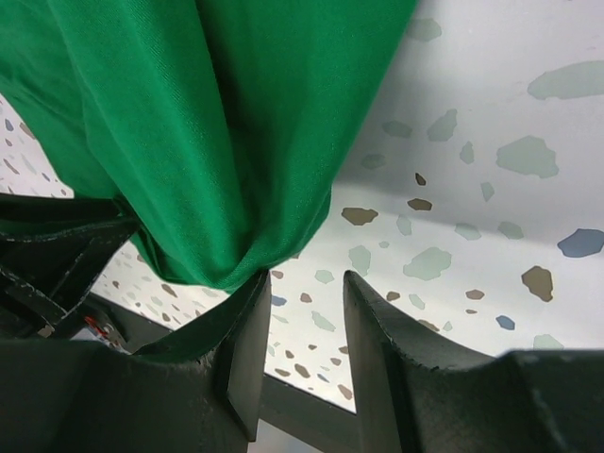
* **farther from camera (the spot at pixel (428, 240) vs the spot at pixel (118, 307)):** the spot at pixel (118, 307)
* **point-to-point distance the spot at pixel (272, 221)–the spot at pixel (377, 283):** 8 cm
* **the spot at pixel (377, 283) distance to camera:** 20 cm
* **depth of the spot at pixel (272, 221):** 14 cm
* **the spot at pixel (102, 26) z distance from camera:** 12 cm
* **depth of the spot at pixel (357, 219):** 18 cm
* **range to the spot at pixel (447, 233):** 16 cm
